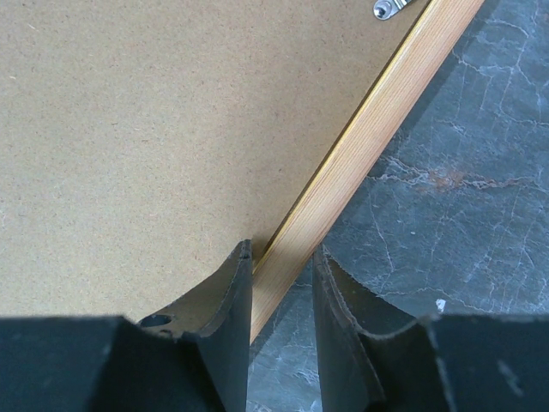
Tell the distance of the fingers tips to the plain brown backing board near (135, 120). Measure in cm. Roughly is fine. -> approximately 8 cm
